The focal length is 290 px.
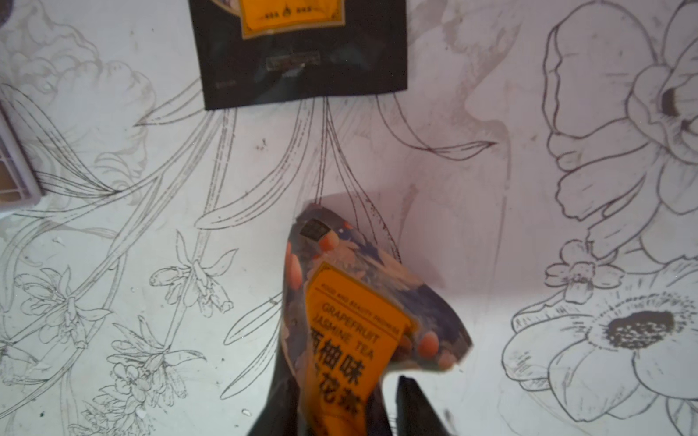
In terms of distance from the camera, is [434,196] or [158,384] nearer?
[434,196]

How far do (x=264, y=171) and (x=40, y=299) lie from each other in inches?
5.41

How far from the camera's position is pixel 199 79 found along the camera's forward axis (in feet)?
0.381

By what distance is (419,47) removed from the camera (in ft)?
0.343

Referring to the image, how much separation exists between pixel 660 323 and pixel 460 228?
8.2 centimetres

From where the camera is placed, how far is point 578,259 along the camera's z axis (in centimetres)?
11.1

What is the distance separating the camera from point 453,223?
0.374 feet

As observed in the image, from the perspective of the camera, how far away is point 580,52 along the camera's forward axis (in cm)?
9.9

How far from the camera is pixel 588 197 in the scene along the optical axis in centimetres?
10.7

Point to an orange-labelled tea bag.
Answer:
(352, 326)

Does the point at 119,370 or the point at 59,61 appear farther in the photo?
the point at 119,370

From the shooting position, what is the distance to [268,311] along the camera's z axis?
0.430 ft

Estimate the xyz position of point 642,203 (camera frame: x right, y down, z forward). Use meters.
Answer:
(0.103, -0.005, 0.105)

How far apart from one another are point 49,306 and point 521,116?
0.229 m

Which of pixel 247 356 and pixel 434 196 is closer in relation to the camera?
pixel 434 196

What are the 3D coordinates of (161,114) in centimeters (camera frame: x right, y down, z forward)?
(-7.6, -3.9, 12.1)

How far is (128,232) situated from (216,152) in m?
0.057

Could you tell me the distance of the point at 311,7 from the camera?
0.333ft
